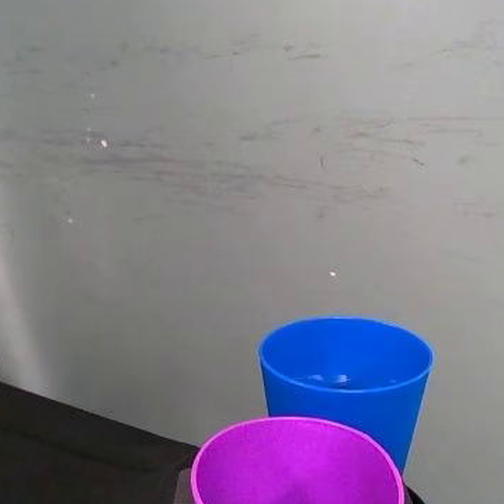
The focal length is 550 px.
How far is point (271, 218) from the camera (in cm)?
66.0
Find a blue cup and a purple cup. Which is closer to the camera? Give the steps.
Blue cup: pixel (354, 371), depth ≈ 23.1 cm
Purple cup: pixel (298, 496), depth ≈ 15.9 cm
Compare the depths: 15.9 < 23.1
Closer to the camera: purple cup
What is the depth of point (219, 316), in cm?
75.6
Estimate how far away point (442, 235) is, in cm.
57.5
